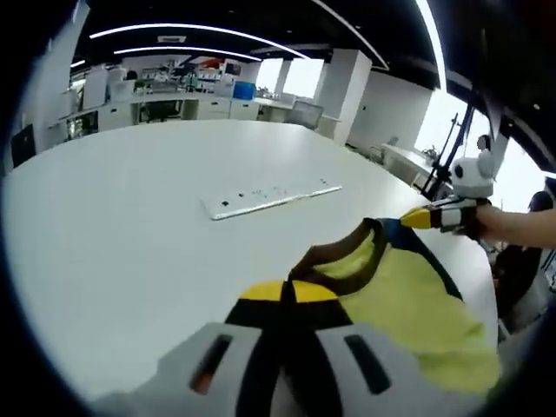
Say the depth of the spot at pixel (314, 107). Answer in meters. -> 2.4
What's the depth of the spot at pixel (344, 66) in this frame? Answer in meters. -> 3.3
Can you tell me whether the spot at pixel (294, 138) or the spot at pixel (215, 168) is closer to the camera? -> spot at pixel (215, 168)
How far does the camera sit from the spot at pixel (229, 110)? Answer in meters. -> 1.9
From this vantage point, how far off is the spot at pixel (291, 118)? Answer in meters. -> 2.5
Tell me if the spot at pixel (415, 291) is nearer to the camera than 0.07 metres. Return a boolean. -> False
